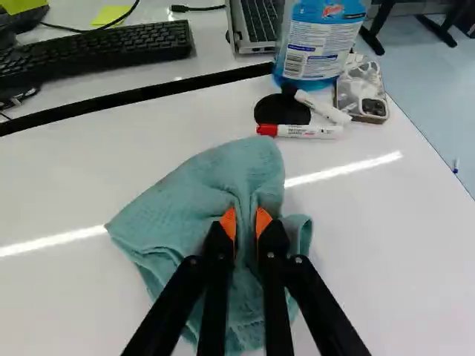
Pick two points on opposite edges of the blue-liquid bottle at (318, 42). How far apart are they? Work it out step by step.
Actual size: about 10.1 cm
Opposite edges: (278, 36), (350, 48)
Apparent size = sqrt((350 - 278)^2 + (48 - 36)^2) = 73 px
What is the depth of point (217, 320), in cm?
8.8
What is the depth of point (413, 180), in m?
0.231
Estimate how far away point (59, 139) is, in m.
0.265
